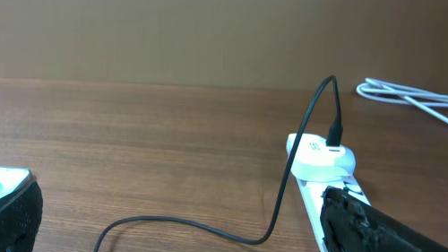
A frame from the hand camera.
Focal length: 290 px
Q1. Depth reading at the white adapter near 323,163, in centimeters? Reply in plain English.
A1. About 32.2 cm from the camera.

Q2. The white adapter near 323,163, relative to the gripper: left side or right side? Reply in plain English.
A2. For the white adapter near 323,163, it's right.

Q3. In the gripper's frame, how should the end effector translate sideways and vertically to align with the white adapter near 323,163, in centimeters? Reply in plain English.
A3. It's 15.6 cm to the right and 13.3 cm down.

